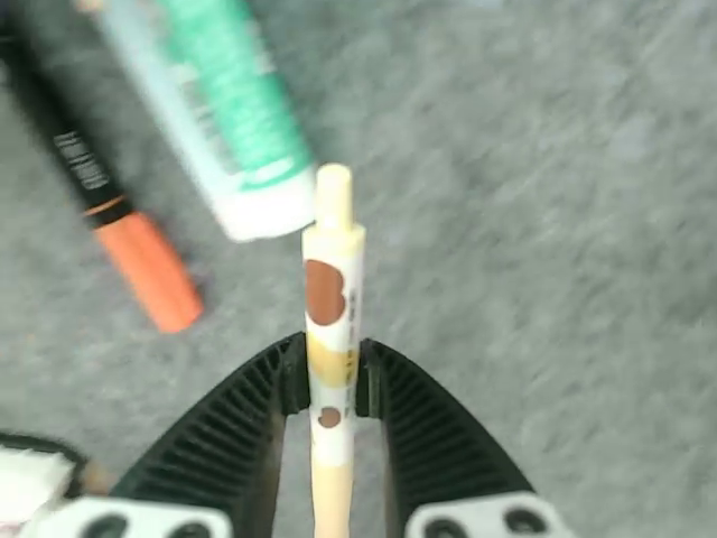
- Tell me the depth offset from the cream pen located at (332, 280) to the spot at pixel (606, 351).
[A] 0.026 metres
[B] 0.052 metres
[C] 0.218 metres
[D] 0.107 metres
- [B]
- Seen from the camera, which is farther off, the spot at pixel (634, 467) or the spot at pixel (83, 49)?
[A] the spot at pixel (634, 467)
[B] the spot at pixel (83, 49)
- [A]
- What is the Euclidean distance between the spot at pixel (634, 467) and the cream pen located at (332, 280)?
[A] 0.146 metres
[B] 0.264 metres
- [A]
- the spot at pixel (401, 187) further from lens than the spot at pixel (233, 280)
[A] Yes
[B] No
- [B]
